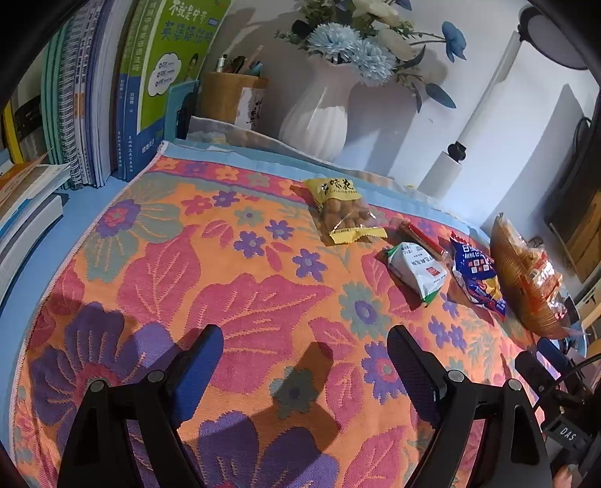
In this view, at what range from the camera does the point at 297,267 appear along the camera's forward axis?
0.182m

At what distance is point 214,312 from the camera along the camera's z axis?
0.135 m

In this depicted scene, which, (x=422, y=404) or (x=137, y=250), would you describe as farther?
(x=137, y=250)

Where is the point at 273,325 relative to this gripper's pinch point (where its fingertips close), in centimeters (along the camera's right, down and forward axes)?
(-1.8, 0.3, 1.2)

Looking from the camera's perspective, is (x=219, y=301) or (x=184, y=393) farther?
(x=219, y=301)

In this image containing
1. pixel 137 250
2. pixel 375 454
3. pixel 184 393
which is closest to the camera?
pixel 184 393

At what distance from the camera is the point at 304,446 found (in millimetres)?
97

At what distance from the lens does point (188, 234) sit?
0.168 metres

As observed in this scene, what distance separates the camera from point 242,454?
85mm

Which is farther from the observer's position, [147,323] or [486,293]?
[486,293]

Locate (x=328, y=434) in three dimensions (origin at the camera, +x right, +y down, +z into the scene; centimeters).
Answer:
(1.5, 9.5, 10.5)

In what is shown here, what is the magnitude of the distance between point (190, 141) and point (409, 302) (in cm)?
33.1

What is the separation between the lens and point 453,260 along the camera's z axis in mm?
270

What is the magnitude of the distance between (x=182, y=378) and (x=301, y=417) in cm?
7.3

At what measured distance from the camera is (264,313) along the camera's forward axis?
147 millimetres

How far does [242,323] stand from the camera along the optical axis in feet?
0.449

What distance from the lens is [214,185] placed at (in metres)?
0.219

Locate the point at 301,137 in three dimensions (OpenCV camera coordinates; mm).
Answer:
(-1, -166, 267)

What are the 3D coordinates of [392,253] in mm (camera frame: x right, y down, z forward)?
(88, -12, 215)

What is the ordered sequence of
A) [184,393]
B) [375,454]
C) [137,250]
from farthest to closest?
[137,250]
[375,454]
[184,393]

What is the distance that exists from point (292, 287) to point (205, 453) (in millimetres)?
125

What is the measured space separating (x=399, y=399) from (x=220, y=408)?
11.6cm

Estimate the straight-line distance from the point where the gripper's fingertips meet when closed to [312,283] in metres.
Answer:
0.051

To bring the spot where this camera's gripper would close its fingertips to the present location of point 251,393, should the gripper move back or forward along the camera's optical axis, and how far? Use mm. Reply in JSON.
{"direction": "back", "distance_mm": 20}

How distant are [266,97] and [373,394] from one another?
387 mm

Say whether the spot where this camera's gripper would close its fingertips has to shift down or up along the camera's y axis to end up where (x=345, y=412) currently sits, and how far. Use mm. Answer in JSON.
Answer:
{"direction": "down", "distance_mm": 53}

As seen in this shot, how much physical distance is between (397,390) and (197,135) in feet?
1.184
